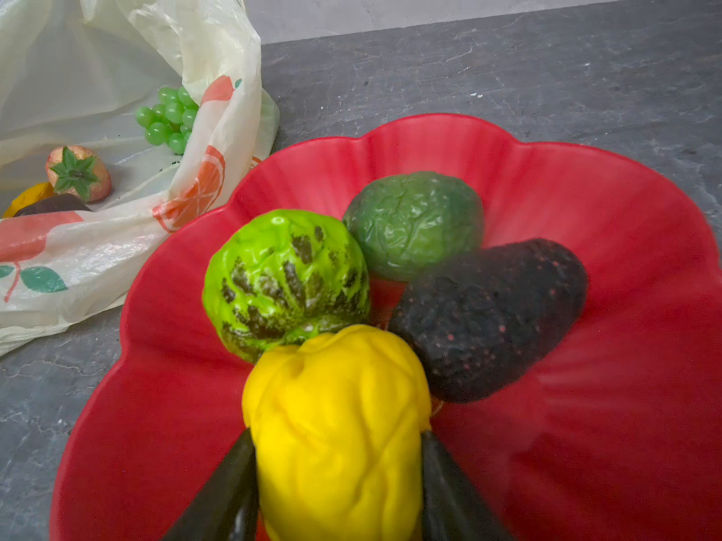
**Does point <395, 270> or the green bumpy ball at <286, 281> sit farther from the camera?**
point <395, 270>

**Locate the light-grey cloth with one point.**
Light-grey cloth not found.

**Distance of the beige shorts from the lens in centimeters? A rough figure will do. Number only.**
Not found.

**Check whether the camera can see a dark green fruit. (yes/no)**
Yes.

